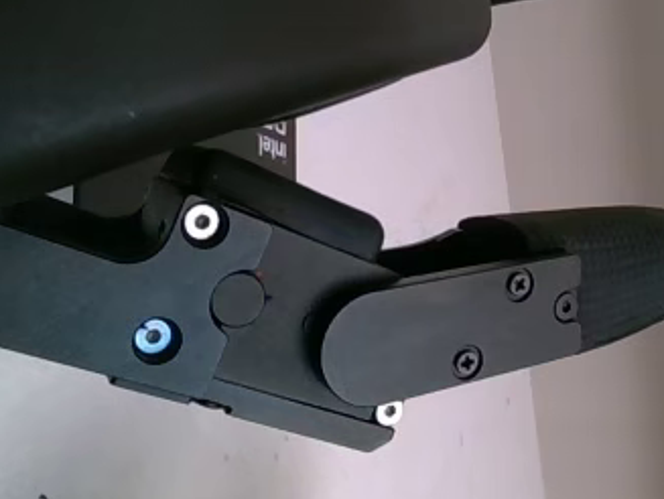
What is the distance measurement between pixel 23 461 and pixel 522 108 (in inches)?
14.75

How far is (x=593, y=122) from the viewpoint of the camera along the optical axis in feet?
1.479

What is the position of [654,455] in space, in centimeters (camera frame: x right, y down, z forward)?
(21.3, 13.6, 51.0)

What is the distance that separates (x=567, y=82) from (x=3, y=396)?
1.231 ft

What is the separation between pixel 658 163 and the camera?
44.2cm

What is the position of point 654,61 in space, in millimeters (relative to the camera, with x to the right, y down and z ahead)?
(180, -105, 423)

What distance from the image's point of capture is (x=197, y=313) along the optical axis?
81mm

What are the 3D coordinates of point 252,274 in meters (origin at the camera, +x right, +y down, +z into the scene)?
(-0.008, 0.003, 0.083)

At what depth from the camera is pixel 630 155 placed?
44.8 cm

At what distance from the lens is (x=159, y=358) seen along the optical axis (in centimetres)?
8.2

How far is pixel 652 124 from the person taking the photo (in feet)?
1.429

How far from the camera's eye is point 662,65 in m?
0.421

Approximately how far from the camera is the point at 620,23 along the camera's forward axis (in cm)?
42.5

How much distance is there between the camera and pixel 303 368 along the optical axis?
88 millimetres
